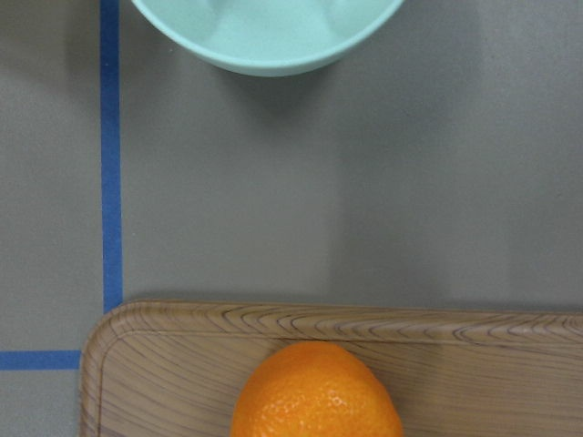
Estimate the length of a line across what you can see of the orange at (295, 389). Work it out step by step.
Real size ≈ 6.1 cm
Edges: (242, 389), (384, 389)
Apparent size = 384 - 242 = 142 px
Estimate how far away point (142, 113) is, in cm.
22.1
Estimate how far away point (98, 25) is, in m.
0.22
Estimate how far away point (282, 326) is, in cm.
20.8
